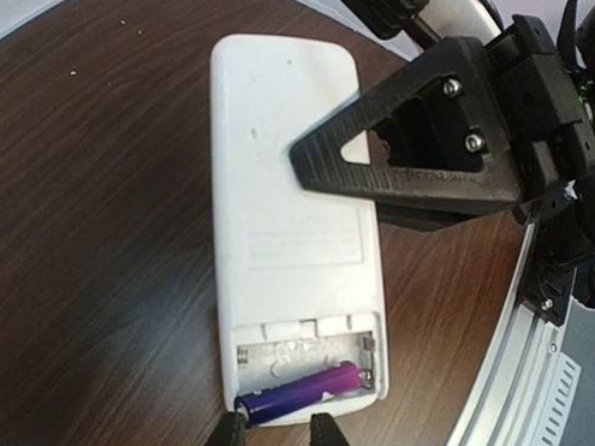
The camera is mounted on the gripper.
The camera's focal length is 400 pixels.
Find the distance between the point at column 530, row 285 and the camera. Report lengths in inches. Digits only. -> 14.9
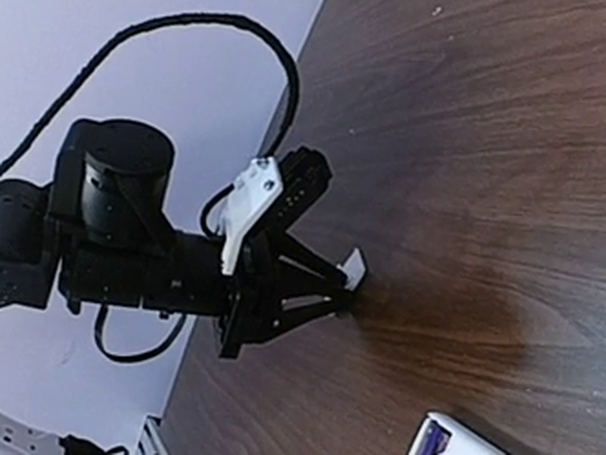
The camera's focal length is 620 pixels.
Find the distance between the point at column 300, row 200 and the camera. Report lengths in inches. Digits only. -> 15.3
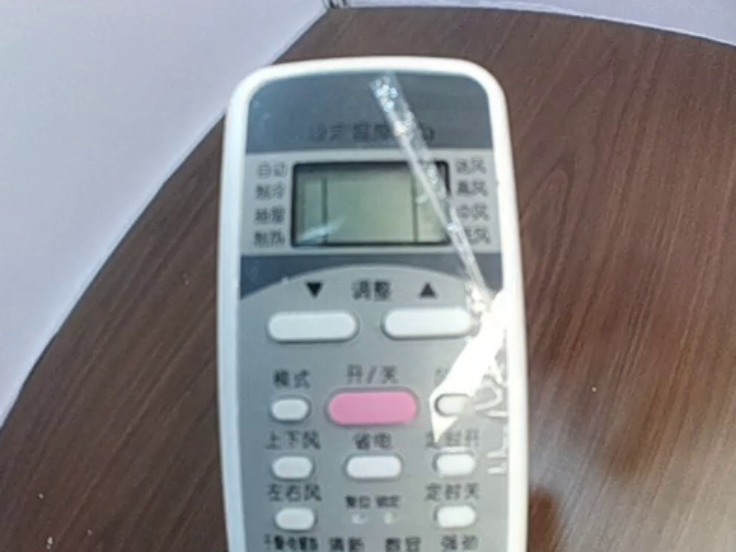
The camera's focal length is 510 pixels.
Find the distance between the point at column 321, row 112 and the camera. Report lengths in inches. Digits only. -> 3.4
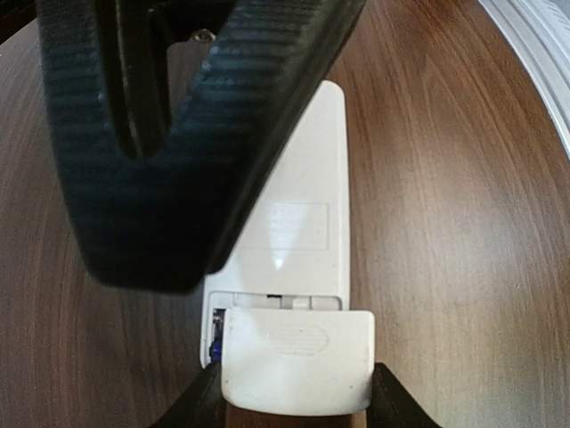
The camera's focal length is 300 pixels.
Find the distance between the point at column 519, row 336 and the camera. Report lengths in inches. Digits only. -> 4.2
